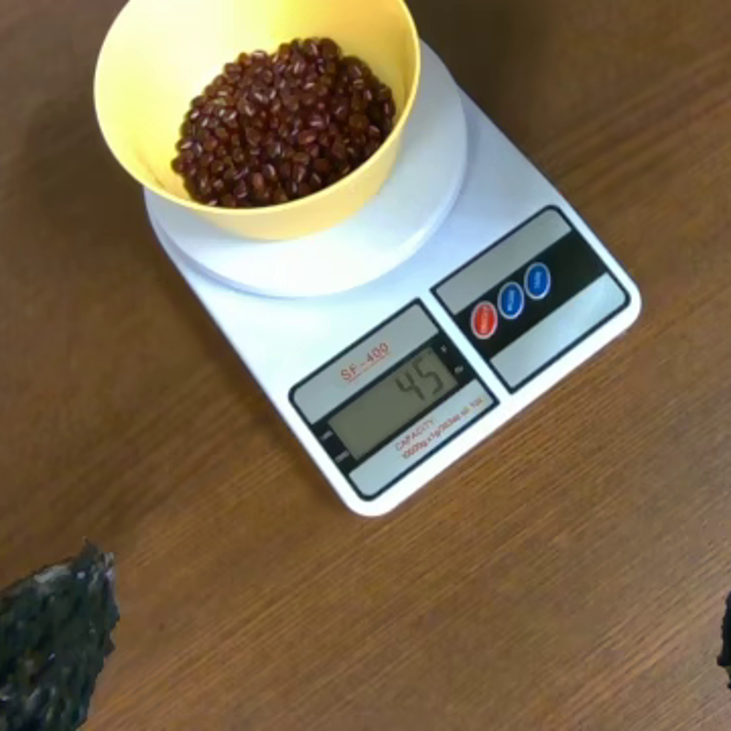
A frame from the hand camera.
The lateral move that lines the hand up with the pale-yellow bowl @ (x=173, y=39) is 10.3 cm left.
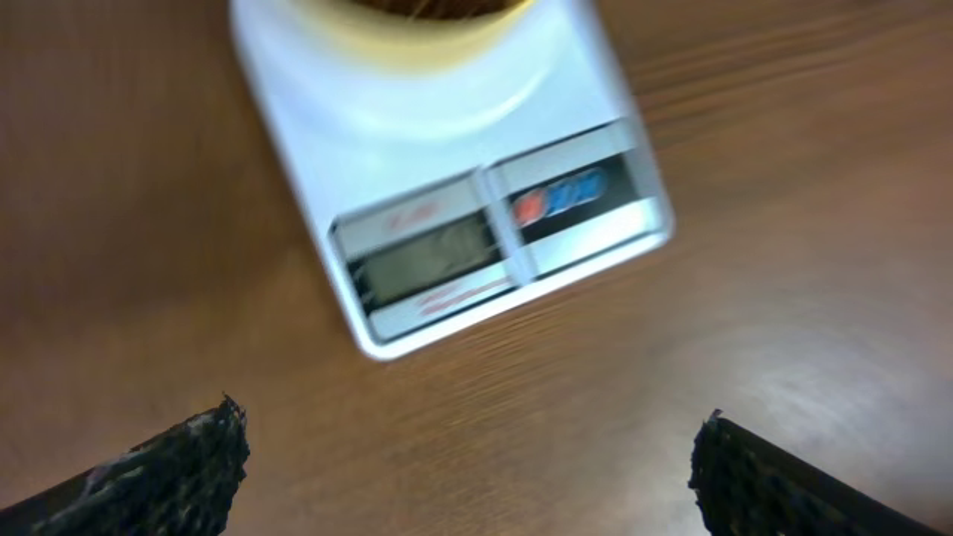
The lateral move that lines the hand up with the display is 2.3 cm left.
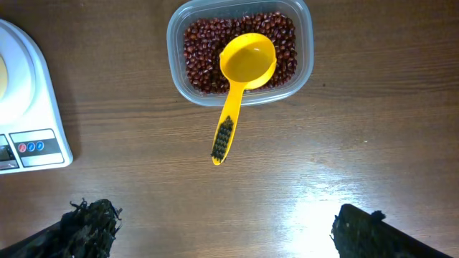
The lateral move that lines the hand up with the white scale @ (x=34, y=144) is 29.0 cm left.
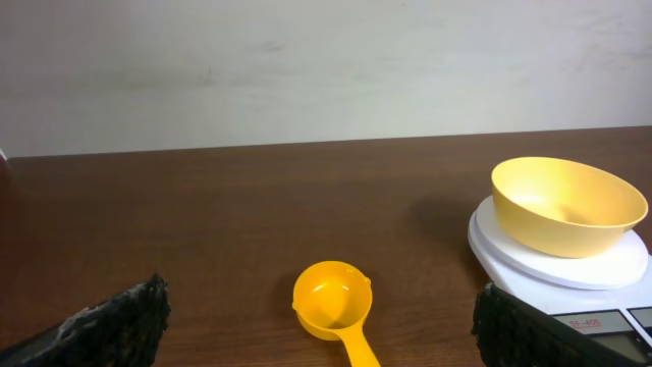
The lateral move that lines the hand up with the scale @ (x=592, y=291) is 22.4 cm right.
